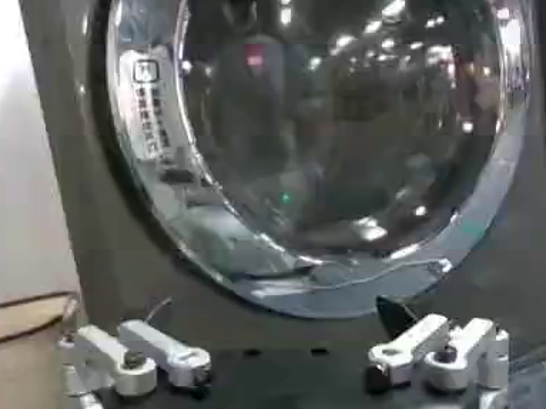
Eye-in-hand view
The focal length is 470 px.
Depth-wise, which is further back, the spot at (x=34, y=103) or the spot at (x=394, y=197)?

spot at (x=34, y=103)

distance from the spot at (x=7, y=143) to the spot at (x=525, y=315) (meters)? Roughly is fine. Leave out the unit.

1.17

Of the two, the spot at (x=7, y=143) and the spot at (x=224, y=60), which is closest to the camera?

spot at (x=224, y=60)

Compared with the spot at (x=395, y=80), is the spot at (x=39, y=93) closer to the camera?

yep

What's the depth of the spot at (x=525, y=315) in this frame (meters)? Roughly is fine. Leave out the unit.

0.70

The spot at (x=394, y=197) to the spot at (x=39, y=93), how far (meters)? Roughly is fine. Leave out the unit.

0.45

